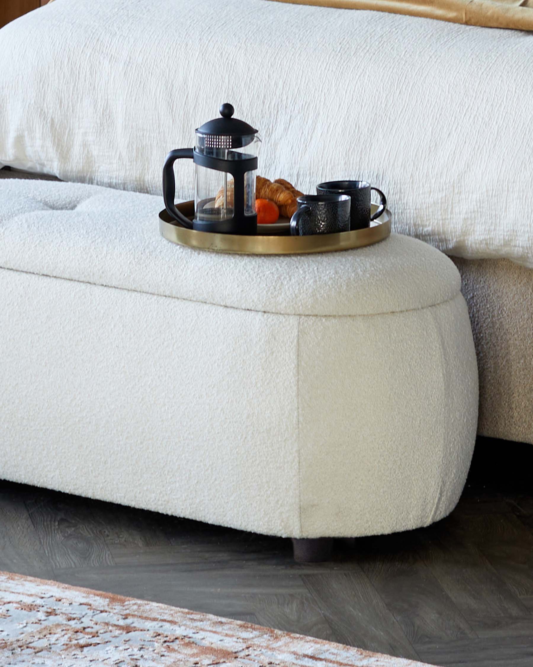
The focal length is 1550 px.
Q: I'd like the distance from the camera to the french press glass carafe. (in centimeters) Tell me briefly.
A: 281 centimetres.
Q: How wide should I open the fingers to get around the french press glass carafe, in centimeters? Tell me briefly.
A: Around 16 centimetres, I'd say.
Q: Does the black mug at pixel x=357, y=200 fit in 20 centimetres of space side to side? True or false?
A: True
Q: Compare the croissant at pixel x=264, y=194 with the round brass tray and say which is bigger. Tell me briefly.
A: Going with the round brass tray.
